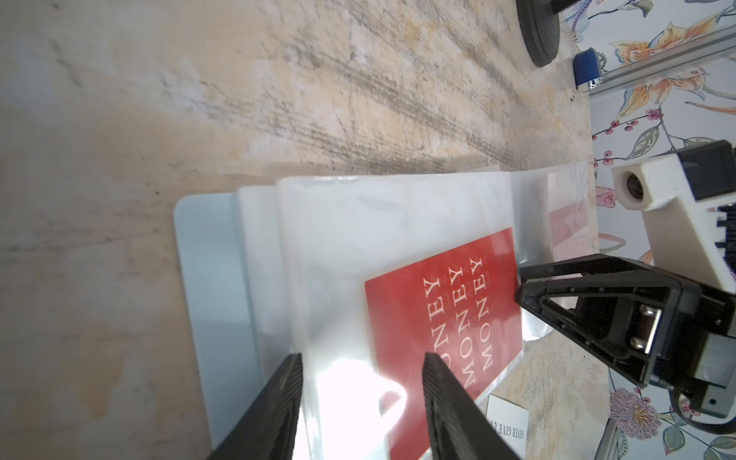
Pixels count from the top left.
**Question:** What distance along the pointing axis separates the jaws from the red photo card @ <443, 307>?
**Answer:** 4 cm

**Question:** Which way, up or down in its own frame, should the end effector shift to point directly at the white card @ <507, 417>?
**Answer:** Down

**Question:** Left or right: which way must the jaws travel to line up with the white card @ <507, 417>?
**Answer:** Right

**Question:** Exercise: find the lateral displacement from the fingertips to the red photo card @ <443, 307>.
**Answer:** 4 cm to the right

